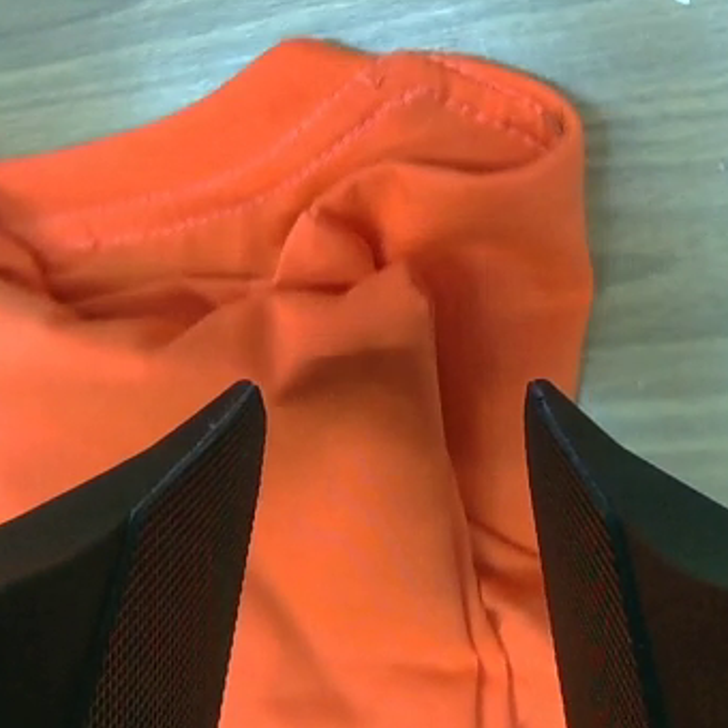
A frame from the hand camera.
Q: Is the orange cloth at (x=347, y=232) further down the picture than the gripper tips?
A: no
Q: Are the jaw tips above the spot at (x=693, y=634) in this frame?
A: yes
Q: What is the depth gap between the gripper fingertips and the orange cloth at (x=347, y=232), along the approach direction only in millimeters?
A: 40 mm
